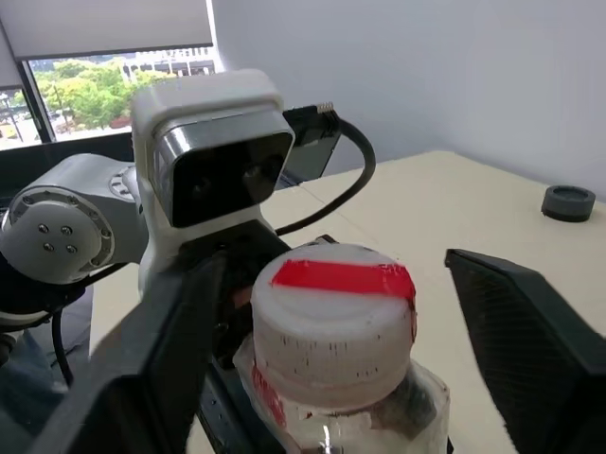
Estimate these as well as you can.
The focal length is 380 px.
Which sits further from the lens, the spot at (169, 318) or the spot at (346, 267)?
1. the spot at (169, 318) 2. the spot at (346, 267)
2.
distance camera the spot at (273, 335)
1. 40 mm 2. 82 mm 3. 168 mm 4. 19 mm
2.
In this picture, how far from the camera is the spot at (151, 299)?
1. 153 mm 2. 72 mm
2.
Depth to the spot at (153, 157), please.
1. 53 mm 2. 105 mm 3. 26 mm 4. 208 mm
2.
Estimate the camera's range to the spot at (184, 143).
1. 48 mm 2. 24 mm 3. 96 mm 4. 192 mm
3.
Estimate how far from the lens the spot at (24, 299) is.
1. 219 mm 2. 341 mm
1.
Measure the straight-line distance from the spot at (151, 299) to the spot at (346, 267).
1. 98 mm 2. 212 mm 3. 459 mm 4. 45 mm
4.
